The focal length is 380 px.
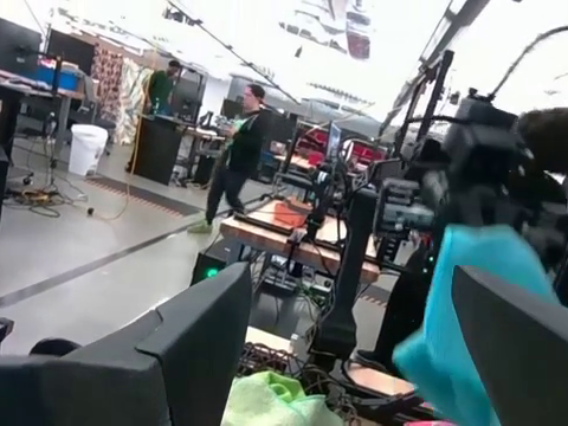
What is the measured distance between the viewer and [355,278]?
28.58 inches

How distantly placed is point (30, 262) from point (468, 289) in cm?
331.4

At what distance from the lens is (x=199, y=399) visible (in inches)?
2.88

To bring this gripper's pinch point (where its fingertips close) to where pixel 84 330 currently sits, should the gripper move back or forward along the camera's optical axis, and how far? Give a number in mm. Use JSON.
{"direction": "forward", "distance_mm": 2137}

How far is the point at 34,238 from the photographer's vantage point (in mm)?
3215

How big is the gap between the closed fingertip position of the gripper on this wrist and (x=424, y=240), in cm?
27.7

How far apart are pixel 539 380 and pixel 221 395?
65 mm

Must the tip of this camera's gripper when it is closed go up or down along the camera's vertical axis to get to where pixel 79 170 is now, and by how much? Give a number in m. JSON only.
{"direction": "up", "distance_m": 0.570}

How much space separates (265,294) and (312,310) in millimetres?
367

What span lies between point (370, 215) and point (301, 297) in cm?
222.7

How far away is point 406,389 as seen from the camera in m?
0.836

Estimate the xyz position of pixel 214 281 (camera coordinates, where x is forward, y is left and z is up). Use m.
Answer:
(0.091, 0.016, -0.016)

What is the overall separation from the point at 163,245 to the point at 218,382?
389.7 centimetres

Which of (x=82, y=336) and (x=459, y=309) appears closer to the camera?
(x=459, y=309)

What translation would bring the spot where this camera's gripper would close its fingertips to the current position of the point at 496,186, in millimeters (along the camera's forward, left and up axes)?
(240, -182, 46)

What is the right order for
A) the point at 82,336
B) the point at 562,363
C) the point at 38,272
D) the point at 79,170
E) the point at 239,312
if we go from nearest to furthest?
the point at 562,363 → the point at 239,312 → the point at 82,336 → the point at 38,272 → the point at 79,170

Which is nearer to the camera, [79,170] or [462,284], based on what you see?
[462,284]

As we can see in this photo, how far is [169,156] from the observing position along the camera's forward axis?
5.834 meters

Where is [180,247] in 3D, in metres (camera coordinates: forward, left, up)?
(3.847, 0.996, -0.340)

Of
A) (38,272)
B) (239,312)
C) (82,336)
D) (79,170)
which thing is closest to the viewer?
(239,312)

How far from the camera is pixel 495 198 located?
0.343 metres

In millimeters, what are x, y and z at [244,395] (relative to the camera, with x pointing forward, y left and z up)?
(517, 52, -245)

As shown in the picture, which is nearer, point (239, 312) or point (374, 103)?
point (239, 312)

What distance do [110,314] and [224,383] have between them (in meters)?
2.682

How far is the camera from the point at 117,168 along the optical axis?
577.6 cm

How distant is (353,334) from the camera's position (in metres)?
0.713

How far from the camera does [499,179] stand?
1.138 feet
